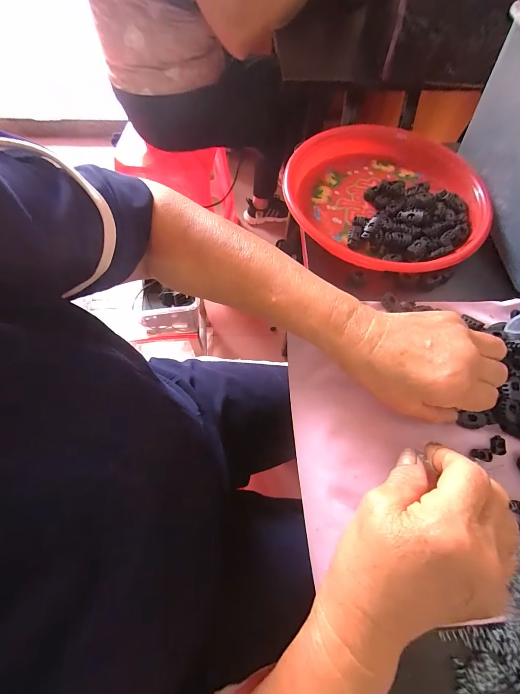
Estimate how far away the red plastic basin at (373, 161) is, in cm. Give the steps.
Endpoints: (284, 198), (490, 199)
Real size: about 25.7 cm
Apparent size = sqrt((490 - 284)^2 + (199 - 198)^2) = 206 px
Focal length: about 290 px
Distance from the camera = focal length * real size / apparent size = 290 * 25.7 / 206 = 36.2 cm
